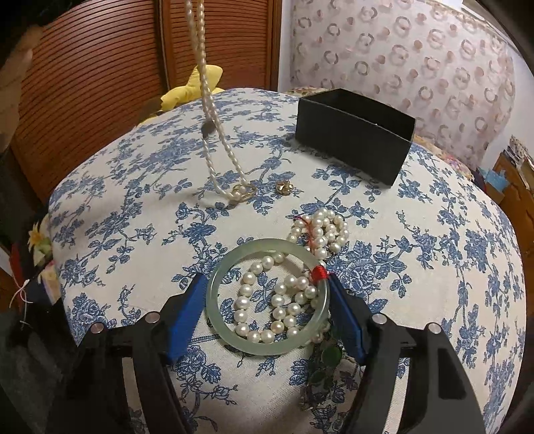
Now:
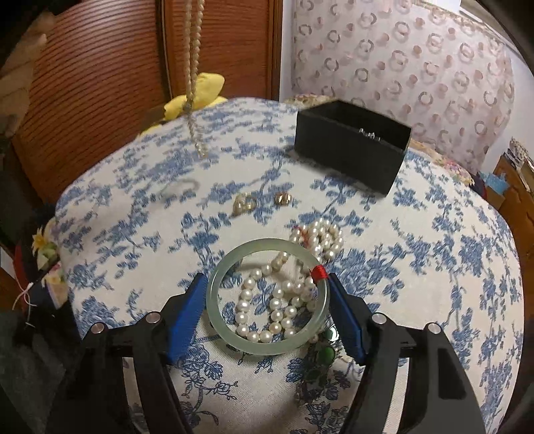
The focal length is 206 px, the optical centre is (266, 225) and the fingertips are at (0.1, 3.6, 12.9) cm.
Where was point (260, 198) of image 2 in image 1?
[260, 187]
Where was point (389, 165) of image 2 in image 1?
[394, 155]
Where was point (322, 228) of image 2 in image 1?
[326, 219]
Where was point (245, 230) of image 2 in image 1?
[244, 221]
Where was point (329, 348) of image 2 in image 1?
[336, 347]
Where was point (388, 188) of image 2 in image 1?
[392, 179]
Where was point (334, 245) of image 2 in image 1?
[339, 237]
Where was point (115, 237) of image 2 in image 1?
[107, 229]
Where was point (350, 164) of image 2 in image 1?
[353, 154]
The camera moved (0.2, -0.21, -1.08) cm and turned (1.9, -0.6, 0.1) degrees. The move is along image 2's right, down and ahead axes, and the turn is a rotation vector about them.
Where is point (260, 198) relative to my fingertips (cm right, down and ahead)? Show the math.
In image 1: (260, 187)
Lens distortion: small
Without the rotation = (260, 187) rotated by (-1.9, 0.6, -0.1) degrees = (262, 194)
Parallax in y = 194 − 198 = -4 px, too small to triangulate
Estimated depth ≈ 19.3 cm
Right of the camera = (x − centre x) × depth ÷ focal length = (260 − 266) × 19.3 ÷ 206 = -0.6 cm
Down from the camera = (y − centre y) × depth ÷ focal length = (198 − 225) × 19.3 ÷ 206 = -2.5 cm
From the fingertips = (right, down, depth) − fingertips = (-0.6, -2.5, 19.3) − (0.1, 3.6, 12.9) = (-0.7, -6.1, 6.4) cm
Would closing now pinch that exact spot? no
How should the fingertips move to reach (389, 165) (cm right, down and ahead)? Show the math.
In image 1: (394, 155)
Lens distortion: too large to triangulate
Estimated depth ≈ 17.5 cm
Right of the camera ≈ 12.5 cm
Down from the camera ≈ -6.0 cm
From the fingertips = (right, down, depth) − fingertips = (12.5, -6.0, 17.5) − (0.1, 3.6, 12.9) = (12.4, -9.6, 4.6) cm
Would closing now pinch that exact spot? no
